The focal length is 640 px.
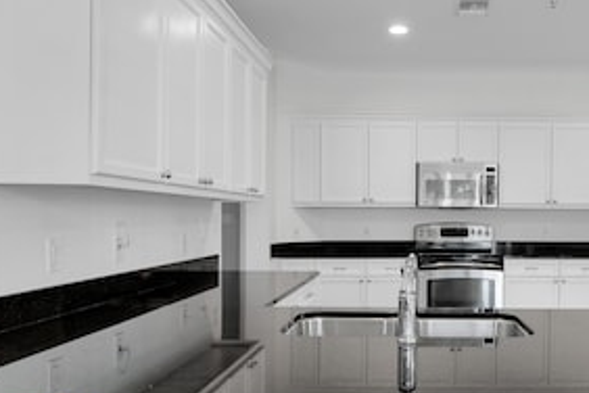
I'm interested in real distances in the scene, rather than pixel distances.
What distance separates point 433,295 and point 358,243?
1085 mm

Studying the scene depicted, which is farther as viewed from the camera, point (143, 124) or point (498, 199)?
point (498, 199)

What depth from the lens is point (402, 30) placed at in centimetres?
469

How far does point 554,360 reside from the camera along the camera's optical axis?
4.33 ft

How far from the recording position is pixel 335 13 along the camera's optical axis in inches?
174

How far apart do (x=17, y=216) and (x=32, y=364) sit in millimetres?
709

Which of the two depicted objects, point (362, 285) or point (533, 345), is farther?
point (362, 285)

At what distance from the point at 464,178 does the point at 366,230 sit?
1101 millimetres

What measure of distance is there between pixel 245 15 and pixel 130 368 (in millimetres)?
3524

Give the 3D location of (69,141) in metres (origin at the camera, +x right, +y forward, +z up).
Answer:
(-0.61, 1.95, 0.15)

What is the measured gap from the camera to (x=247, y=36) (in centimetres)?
346

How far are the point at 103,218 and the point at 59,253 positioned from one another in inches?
13.4

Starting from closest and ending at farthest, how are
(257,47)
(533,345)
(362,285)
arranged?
(533,345) → (257,47) → (362,285)

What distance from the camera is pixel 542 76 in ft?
19.0

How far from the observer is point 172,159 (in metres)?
2.46

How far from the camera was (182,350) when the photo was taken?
5.26ft

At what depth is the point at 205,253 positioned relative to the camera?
3919 mm

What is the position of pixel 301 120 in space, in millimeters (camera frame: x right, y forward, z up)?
(93, 5749, 658)

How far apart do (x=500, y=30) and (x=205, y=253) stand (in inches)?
102

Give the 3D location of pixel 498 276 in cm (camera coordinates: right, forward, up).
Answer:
(168, 509, -66)

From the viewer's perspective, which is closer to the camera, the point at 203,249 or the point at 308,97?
the point at 203,249

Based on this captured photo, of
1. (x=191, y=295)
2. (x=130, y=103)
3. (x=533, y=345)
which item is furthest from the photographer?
(x=191, y=295)

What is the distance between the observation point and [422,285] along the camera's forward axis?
16.8 ft
